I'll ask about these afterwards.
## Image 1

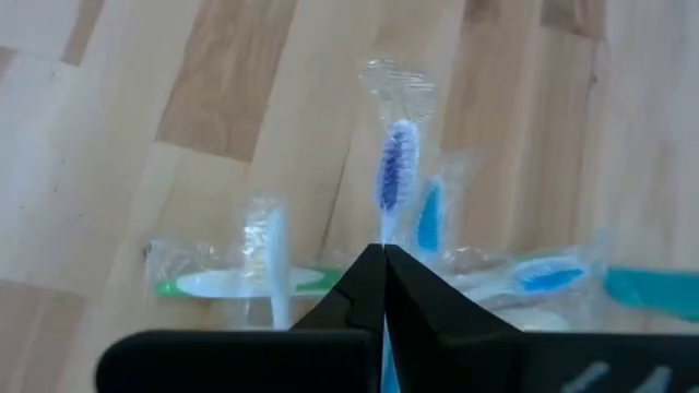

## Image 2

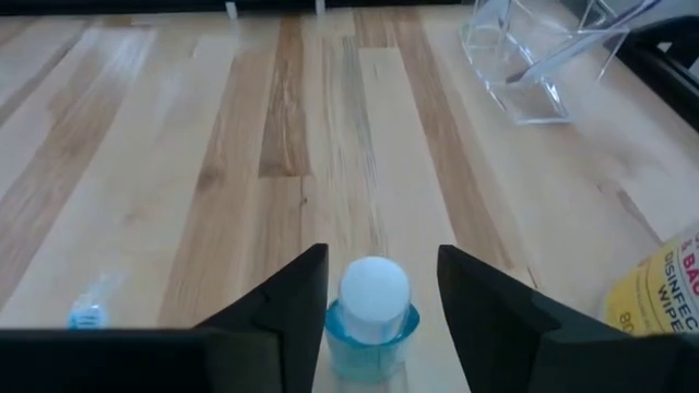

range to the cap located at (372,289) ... 4.4 inches.
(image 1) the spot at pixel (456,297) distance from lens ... 2.7 inches.
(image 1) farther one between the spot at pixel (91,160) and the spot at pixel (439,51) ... The spot at pixel (439,51).
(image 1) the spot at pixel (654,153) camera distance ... 7.5 inches.
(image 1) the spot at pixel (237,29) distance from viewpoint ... 7.0 inches.
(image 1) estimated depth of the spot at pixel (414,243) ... 6.6 inches.
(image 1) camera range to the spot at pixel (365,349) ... 1.4 inches.
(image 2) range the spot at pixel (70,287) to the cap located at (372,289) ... 7.7 inches.
